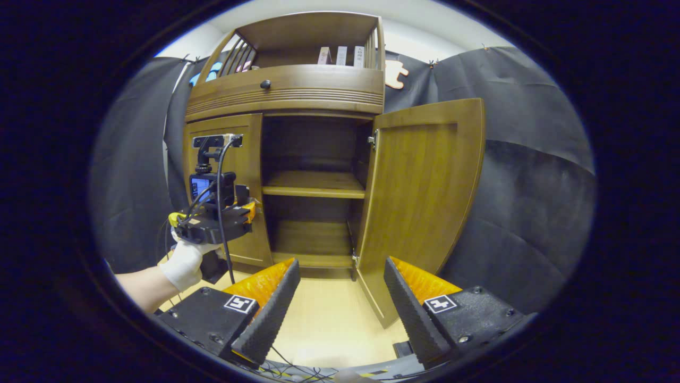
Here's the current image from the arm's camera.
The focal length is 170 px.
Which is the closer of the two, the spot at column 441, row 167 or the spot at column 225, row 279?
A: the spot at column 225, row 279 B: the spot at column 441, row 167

B

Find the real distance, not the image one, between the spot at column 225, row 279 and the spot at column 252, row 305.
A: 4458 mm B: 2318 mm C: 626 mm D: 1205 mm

C

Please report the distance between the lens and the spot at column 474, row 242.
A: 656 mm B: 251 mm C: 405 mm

A

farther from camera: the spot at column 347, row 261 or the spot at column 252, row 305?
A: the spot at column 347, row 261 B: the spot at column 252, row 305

A

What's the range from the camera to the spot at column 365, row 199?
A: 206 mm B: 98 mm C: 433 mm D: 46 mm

C

